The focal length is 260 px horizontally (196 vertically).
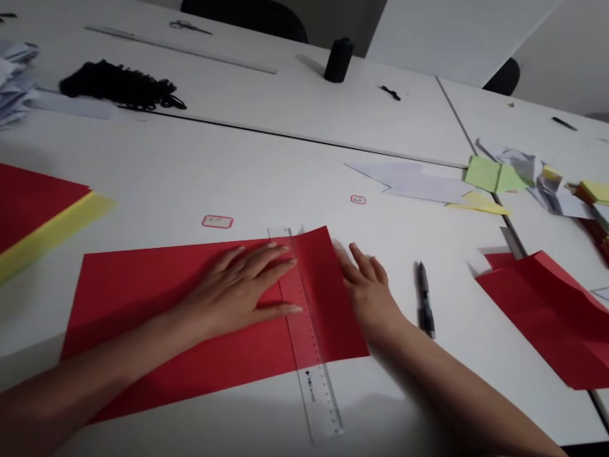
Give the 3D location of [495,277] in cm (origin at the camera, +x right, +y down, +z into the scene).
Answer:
(29.4, 10.1, 36.9)

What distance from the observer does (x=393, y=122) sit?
1.992 feet

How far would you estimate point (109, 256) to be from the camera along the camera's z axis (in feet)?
1.110

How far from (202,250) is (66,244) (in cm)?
14.2

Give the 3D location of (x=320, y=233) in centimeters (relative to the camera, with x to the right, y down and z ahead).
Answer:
(2.4, 0.9, 36.0)

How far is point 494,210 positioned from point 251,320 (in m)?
0.523

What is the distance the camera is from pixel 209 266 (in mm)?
330

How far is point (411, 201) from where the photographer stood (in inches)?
18.64

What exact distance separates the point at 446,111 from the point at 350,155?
43.9 centimetres

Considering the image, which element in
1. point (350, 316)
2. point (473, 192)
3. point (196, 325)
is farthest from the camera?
point (473, 192)

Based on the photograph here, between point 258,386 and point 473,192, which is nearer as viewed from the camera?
point 258,386

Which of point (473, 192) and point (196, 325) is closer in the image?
point (196, 325)

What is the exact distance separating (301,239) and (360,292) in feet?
0.412

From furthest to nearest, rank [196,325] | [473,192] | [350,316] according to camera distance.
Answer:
[473,192] > [350,316] > [196,325]

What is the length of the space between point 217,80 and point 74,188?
0.405m

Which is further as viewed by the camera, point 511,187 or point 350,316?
point 511,187

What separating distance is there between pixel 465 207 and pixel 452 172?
12.8 centimetres

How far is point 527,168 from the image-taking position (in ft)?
1.896

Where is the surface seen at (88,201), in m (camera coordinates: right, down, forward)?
(-0.270, -0.044, 0.361)

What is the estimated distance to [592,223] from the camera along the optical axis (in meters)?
0.533

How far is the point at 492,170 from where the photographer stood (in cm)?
56.7

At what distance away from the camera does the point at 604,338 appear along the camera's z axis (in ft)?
1.015

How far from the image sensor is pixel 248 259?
32.7 cm
